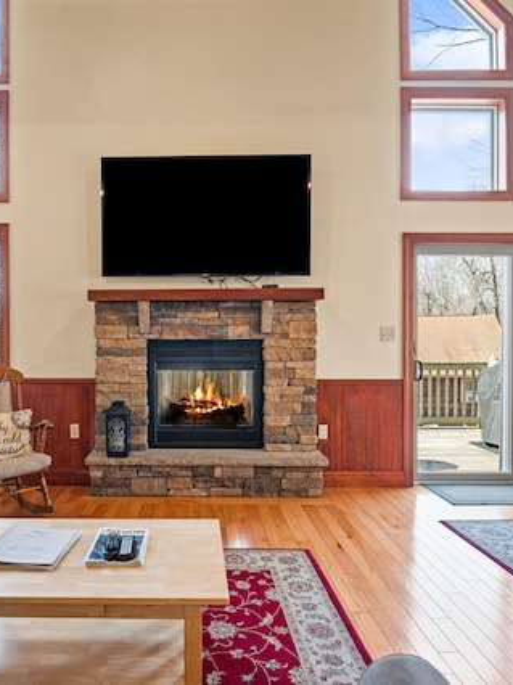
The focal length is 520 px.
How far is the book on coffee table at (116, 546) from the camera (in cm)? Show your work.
Opposite edges: (90, 546), (146, 546)
Actual size ≈ 20.6 cm
Apparent size = 146 − 90 = 56 px
Depth = focal length × actual size ÷ apparent size = 520 × 20.6 ÷ 56 = 191.3 cm
